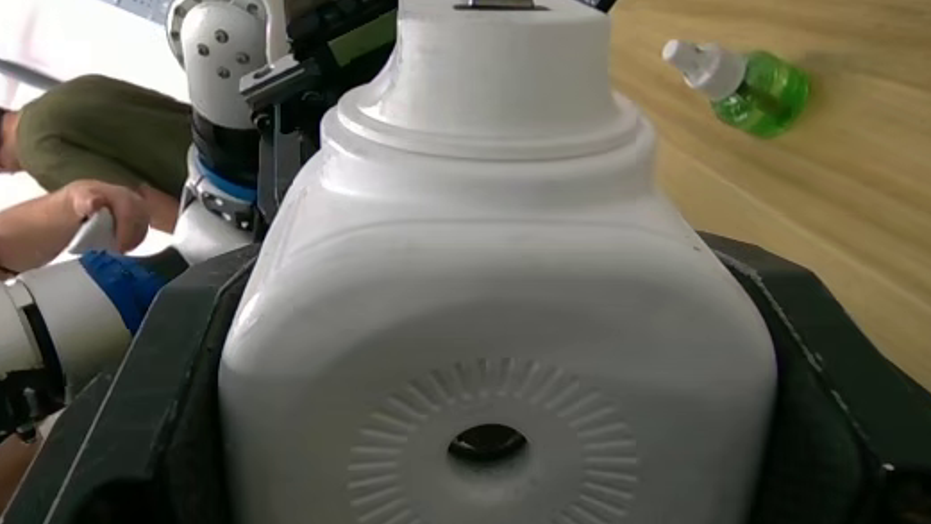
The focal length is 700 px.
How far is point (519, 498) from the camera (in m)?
0.07
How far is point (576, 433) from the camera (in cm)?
6.8
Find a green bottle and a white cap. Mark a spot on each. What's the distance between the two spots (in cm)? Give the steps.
Green bottle: pixel (758, 92), depth: about 37.9 cm
White cap: pixel (712, 68), depth: about 36.7 cm
Offset in the image plane: about 3.3 cm
Depth offset = 37.9 - 36.7 = 1.2 cm
Total distance = sqrt(offset in the image plane^2 + depth offset^2) = sqrt(3.3^2 + 1.2^2) = 3.5 cm
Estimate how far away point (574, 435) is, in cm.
6.9
